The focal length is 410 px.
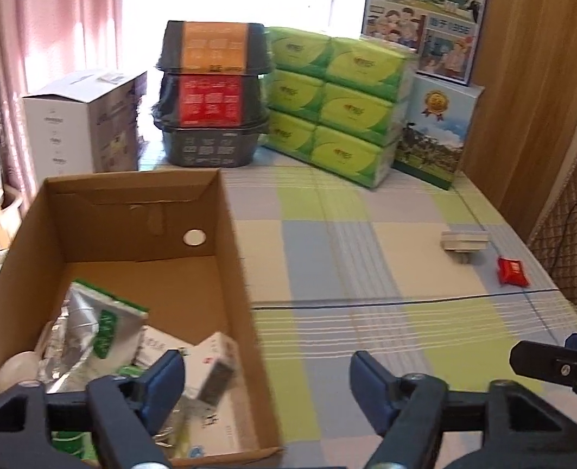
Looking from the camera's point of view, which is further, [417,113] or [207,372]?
[417,113]

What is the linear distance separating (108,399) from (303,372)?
34.4 centimetres

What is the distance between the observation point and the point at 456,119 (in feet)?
2.251

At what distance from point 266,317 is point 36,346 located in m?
0.258

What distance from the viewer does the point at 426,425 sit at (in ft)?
0.239

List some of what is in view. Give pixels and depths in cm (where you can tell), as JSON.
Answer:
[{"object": "open cardboard box", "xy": [226, 276]}, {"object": "blue milk carton box", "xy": [437, 137], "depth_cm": 72.3}, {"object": "tall blue printed box", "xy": [426, 1], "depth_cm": 61.7}, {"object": "white carton", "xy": [217, 365], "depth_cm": 29.4}, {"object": "table stand stacked dark baskets", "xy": [212, 99], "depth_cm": 63.2}]

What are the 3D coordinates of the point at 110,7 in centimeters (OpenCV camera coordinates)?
(-64.4, -85.4, 122.9)

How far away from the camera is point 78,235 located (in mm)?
452

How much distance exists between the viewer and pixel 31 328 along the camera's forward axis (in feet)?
1.106

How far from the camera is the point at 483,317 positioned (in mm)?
498

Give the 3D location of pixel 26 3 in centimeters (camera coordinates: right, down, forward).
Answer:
(-96.2, -89.4, 110.2)

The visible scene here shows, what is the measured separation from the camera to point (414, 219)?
665 millimetres

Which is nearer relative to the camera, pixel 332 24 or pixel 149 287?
pixel 149 287

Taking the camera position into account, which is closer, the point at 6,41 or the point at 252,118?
the point at 252,118

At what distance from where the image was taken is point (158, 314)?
436 mm

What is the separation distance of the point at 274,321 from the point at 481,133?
75.5 cm

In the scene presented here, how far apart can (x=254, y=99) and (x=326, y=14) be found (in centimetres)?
121.9

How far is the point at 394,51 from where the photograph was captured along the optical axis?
587mm
